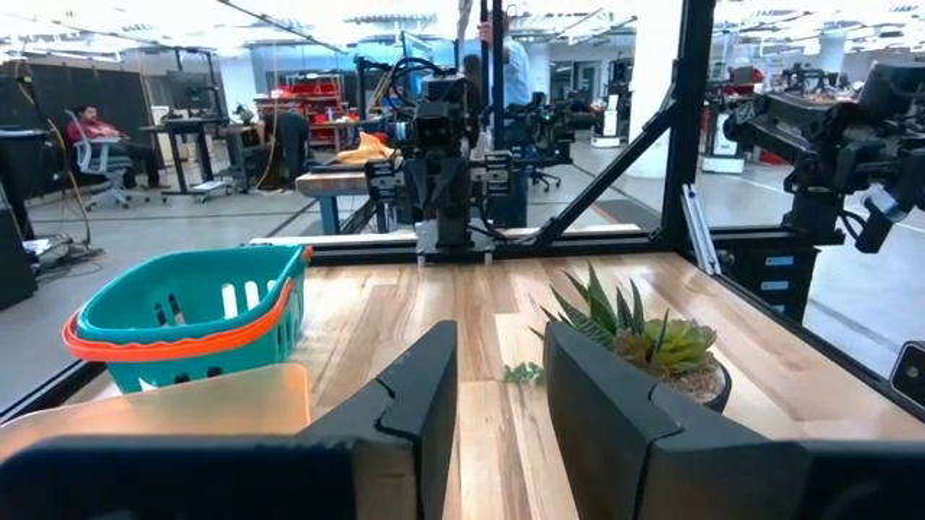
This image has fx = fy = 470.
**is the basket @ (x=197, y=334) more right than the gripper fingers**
No

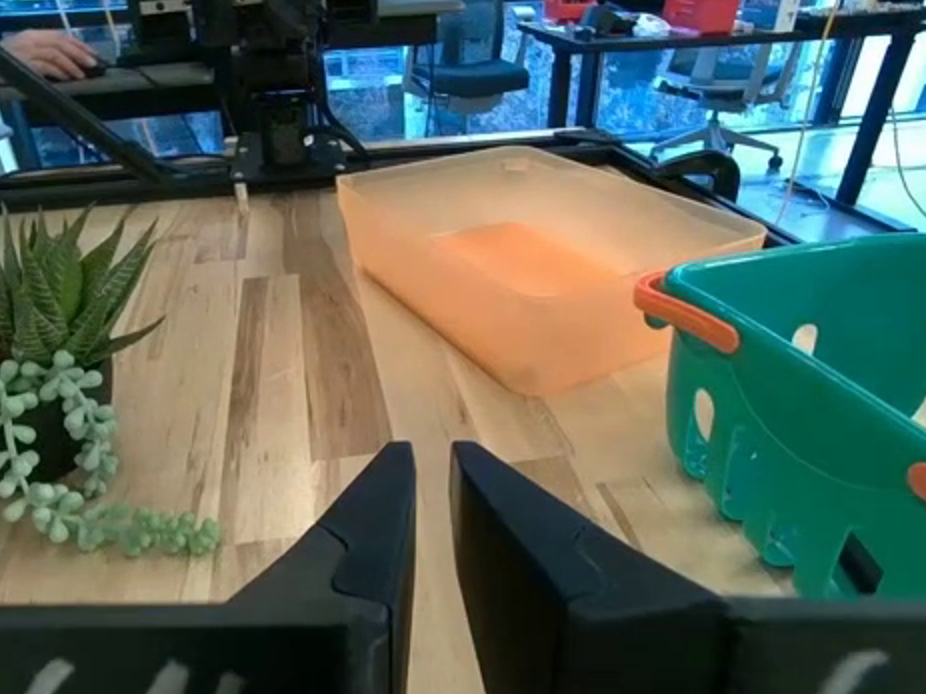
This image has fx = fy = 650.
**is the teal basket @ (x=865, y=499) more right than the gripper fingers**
Yes

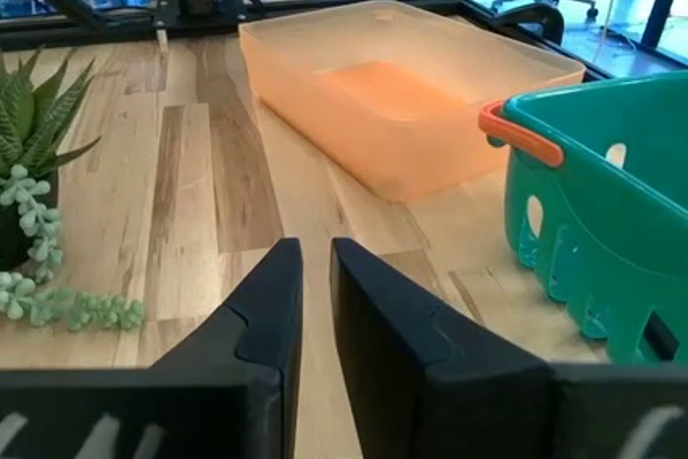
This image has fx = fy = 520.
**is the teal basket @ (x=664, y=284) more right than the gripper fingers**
Yes

